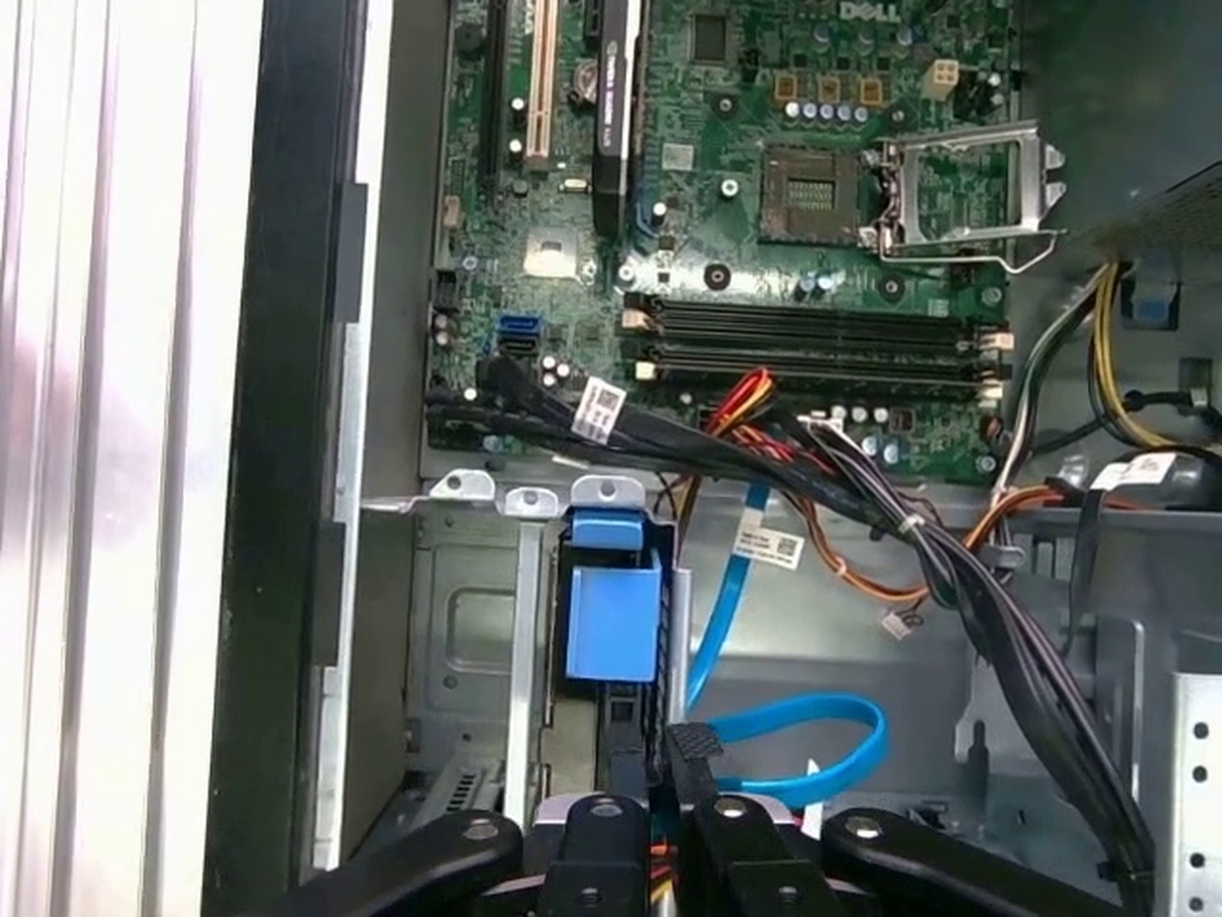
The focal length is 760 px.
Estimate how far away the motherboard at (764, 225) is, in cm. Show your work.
True size ≈ 23.7 cm
Opposite edges: (440, 204), (1010, 242)
Size in pixels = √((1010 − 440)² + (242 − 204)²) = 571 px
Depth = focal length × true size ÷ size in pixels = 760 × 23.7 ÷ 571 = 31.5 cm
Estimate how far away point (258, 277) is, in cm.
16.3
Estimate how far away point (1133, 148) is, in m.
0.26
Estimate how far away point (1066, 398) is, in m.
0.33
